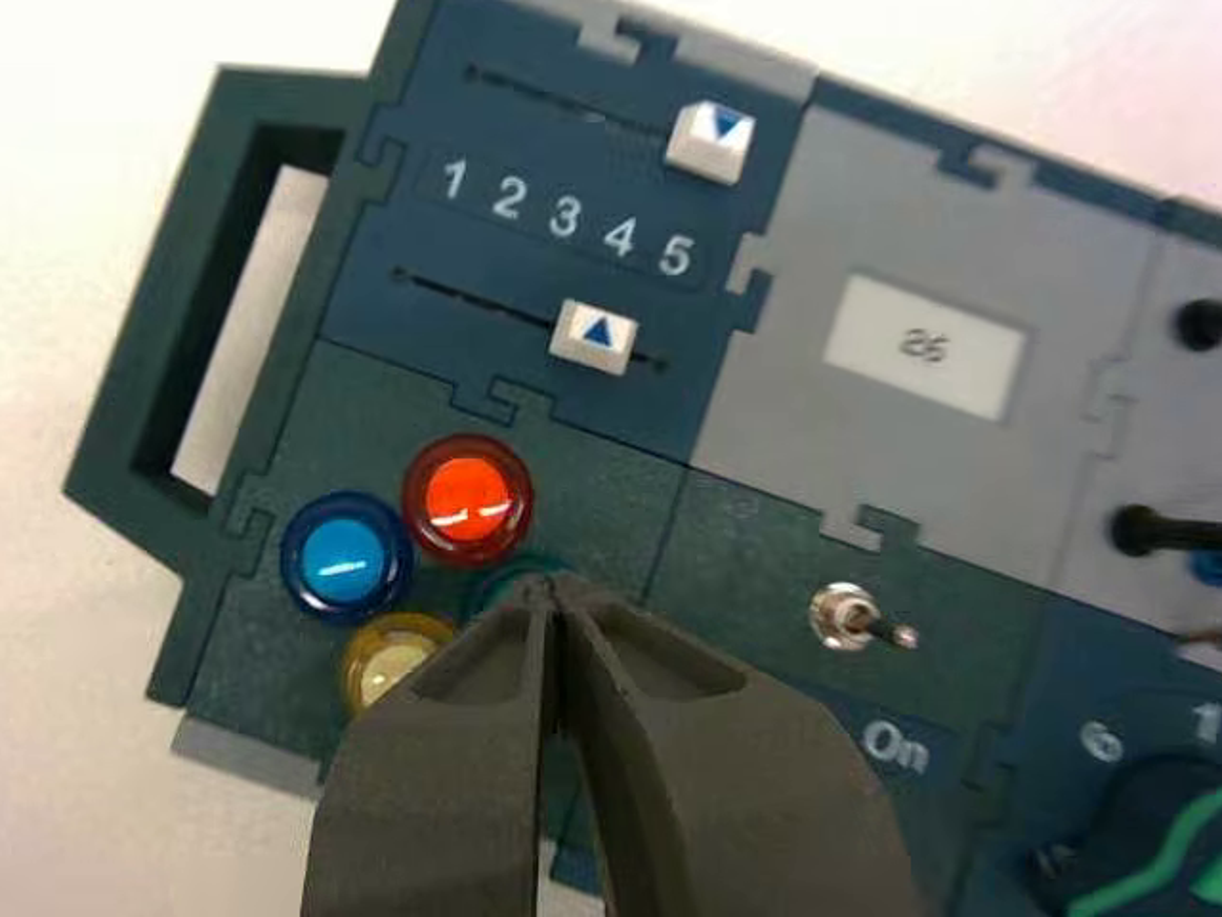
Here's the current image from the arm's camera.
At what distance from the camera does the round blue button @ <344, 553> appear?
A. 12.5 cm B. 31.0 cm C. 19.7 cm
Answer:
C
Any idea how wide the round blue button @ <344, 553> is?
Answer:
1.9 cm
